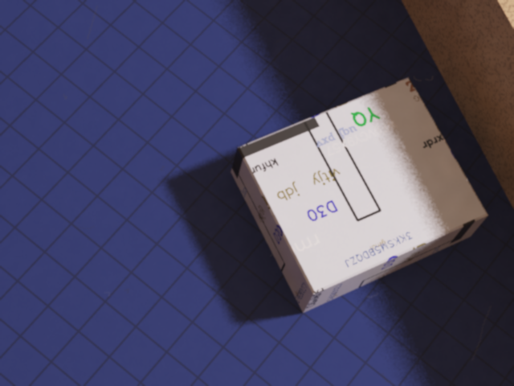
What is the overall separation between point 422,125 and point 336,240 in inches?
2.50

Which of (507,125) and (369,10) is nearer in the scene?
(507,125)

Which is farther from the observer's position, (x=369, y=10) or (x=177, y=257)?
(x=369, y=10)

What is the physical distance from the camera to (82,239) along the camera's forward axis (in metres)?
0.51

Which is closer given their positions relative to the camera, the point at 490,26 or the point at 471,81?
the point at 490,26

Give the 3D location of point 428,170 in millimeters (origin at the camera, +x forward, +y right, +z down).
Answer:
(506, 70, -9)

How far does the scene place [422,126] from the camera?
513 millimetres

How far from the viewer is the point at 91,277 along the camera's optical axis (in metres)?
0.50

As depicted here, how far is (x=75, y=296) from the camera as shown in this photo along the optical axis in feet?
1.63

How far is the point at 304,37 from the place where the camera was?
1.815 ft

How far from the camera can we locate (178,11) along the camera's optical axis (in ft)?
1.81

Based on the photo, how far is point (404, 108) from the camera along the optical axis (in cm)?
51.5

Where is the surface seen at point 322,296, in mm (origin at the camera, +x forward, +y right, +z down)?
(494, 26, 41)

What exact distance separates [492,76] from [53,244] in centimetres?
19.2

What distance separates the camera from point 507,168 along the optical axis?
52.7 centimetres

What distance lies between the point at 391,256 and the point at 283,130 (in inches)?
2.64

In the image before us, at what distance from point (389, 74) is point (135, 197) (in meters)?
0.13
